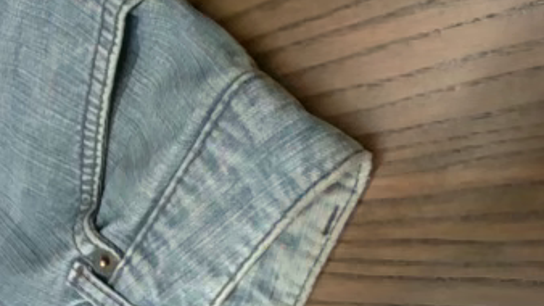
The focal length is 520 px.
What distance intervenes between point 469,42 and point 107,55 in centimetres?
12.6

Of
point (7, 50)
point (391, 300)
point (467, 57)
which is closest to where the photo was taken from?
point (467, 57)

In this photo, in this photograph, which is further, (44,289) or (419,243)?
(44,289)

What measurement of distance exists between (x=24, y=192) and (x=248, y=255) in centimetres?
11.5

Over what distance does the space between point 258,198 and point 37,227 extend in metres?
0.11

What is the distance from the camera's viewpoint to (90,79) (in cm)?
20.4

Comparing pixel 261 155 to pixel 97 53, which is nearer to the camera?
pixel 261 155

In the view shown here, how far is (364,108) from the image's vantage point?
16.8cm

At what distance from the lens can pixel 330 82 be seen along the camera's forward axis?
6.73 inches

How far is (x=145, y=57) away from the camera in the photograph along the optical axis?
0.19 metres

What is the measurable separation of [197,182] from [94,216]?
0.06m

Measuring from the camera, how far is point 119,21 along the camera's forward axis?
182 mm

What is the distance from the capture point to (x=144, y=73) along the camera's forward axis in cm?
19.3

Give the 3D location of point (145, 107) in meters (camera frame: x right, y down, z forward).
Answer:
(-0.047, -0.017, 0.198)

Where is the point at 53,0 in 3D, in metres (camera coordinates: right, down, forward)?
(-0.083, -0.058, 0.203)

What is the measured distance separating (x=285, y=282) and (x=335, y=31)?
89mm

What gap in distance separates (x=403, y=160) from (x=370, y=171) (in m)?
0.01

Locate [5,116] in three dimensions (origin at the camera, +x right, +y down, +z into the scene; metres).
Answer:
(-0.118, -0.016, 0.237)

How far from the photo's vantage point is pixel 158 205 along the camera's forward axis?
198mm

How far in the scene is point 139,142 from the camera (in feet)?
0.66

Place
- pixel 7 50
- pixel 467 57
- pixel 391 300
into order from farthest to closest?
pixel 7 50 → pixel 391 300 → pixel 467 57

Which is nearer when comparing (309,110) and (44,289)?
(309,110)

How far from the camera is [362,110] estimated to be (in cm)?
16.8
